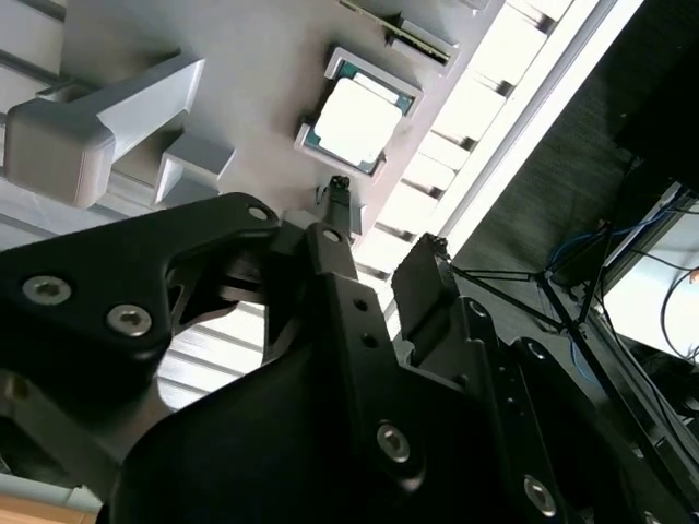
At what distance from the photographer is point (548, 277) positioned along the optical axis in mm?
1346

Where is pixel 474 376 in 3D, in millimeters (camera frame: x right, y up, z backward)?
(27, -25, -92)

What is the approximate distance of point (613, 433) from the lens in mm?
95

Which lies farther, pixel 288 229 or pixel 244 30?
pixel 244 30

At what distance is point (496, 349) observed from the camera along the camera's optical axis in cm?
10.1

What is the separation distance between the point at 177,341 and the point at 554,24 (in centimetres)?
37.0

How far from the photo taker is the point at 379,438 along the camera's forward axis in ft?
0.207

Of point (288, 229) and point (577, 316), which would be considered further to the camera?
point (577, 316)

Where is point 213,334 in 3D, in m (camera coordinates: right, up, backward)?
(-0.118, -0.066, -0.382)

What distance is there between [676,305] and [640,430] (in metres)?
0.657

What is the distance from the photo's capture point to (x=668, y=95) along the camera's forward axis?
3.340 feet

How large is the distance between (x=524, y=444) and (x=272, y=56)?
24.6 cm

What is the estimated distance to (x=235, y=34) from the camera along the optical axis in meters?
0.246

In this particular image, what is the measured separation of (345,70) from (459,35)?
0.223 ft

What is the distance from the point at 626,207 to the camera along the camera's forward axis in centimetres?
116.9

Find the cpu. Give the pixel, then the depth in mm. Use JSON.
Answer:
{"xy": [356, 119], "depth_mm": 257}

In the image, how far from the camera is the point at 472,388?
0.297ft

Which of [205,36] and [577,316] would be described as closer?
[205,36]
